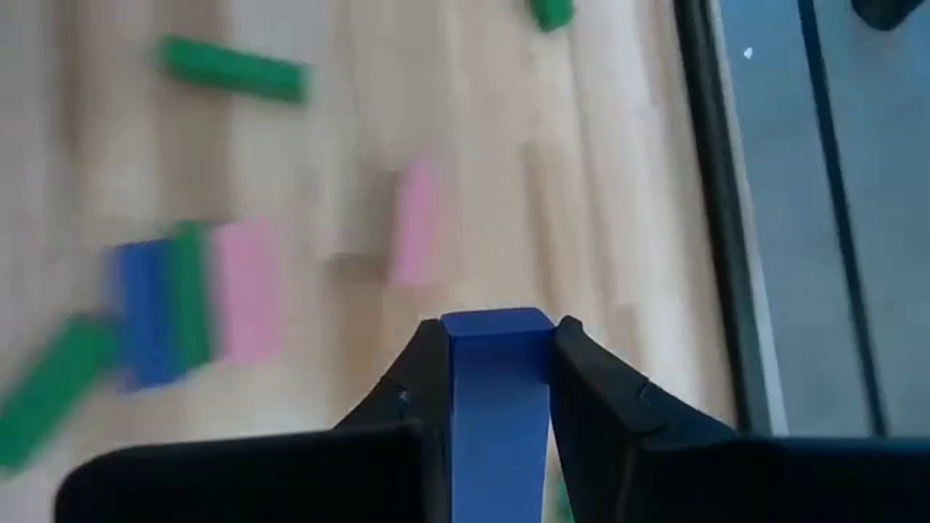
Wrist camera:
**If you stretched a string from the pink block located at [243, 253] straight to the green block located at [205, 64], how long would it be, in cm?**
10

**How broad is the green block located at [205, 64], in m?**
0.02

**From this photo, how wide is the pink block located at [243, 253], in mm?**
34

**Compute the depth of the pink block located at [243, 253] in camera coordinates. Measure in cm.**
26

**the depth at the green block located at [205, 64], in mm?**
254

